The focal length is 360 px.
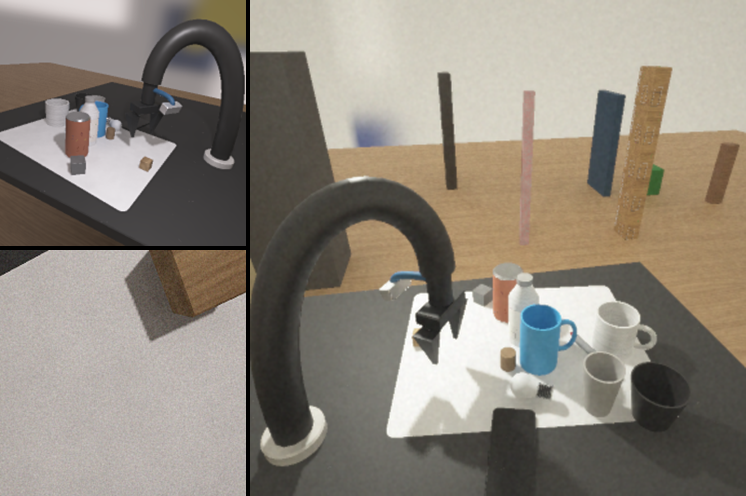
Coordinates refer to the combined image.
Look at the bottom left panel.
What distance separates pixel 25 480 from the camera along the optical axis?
0.17 meters

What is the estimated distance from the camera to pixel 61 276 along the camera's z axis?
15.4 cm

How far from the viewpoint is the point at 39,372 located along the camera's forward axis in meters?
0.16

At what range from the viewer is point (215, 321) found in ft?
0.55

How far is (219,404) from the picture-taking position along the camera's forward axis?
6.99 inches

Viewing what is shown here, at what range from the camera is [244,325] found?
171 millimetres

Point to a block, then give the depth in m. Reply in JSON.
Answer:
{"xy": [209, 263], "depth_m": 0.135}

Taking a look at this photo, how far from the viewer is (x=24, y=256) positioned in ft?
0.49
